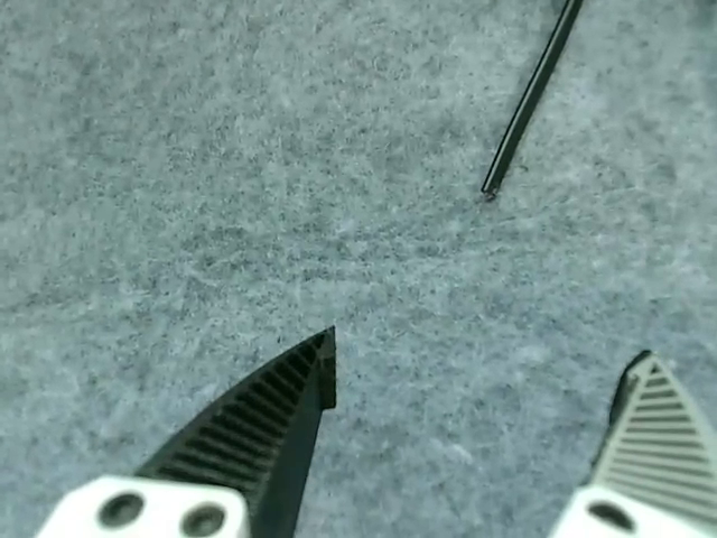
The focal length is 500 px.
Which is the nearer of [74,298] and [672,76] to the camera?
[672,76]

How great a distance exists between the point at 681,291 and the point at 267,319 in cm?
10.7

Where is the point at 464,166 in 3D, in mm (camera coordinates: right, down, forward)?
(29, -28, 140)

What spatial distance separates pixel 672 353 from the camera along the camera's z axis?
0.123 m

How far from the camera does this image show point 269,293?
0.145m

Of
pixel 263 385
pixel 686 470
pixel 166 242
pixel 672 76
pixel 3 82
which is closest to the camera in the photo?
pixel 686 470

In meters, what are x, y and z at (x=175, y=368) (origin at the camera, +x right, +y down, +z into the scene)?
(-0.053, 0.029, 0.147)

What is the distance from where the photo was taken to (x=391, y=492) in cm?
13.1

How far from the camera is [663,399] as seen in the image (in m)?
0.093

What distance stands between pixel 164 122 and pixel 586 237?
12.9 cm

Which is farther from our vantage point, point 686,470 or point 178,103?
point 178,103

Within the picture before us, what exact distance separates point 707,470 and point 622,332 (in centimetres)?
5.3

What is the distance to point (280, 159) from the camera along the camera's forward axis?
151 millimetres

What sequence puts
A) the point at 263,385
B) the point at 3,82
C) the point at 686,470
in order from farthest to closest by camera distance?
the point at 3,82 → the point at 263,385 → the point at 686,470

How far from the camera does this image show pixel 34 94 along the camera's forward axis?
0.173 meters

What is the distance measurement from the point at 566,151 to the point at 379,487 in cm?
10.1

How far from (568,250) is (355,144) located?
65 mm

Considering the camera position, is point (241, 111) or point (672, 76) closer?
point (672, 76)

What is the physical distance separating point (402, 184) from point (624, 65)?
0.218 feet

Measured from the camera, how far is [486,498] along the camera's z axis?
12.7 cm

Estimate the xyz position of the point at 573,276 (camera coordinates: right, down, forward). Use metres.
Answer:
(0.055, 0.002, 0.130)

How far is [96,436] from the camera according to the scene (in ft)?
0.490

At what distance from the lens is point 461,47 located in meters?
0.145
